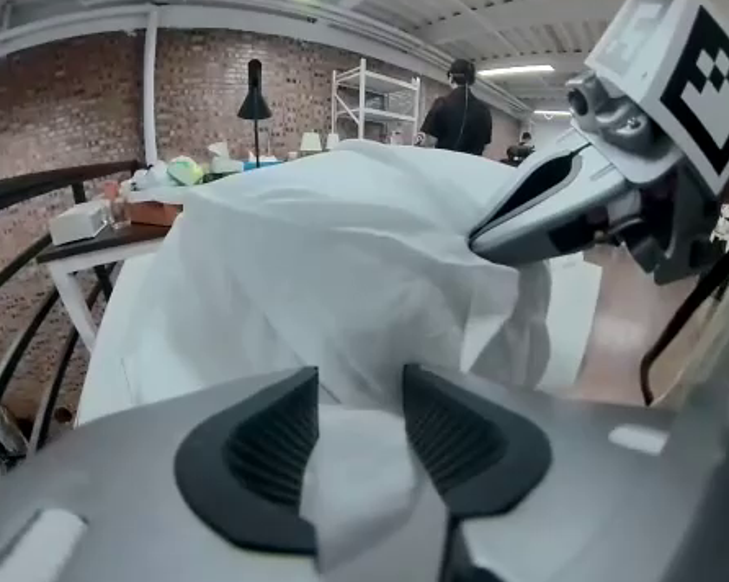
What's the distance to the spot at pixel x=239, y=51 from the camera position?

~5.6 feet

Tell me whether the spot at pixel x=399, y=48 is closer to the camera than the spot at pixel x=345, y=33.

nope

Give the depth of the spot at pixel x=505, y=76 relative to the camera.

~11.7 feet

Give me the range from the camera to the spot at pixel x=424, y=67.

~10.0 feet

What is the Euclidean distance between the spot at pixel x=399, y=48 and the spot at pixel x=211, y=128?

~9.8 feet

depth of the spot at pixel x=211, y=128

~6.5 feet

Please estimate how far the spot at pixel x=424, y=67 lies from the spot at pixel x=505, y=76.

~7.2 feet

The spot at pixel x=393, y=30 — depth?

~6.7 feet

